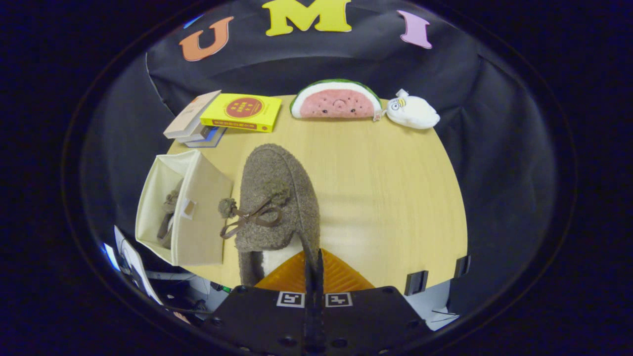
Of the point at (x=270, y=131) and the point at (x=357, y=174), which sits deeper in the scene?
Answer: the point at (x=270, y=131)
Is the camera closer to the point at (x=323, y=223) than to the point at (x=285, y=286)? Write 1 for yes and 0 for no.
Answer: 0
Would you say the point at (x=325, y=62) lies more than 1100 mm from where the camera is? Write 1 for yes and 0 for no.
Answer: 0
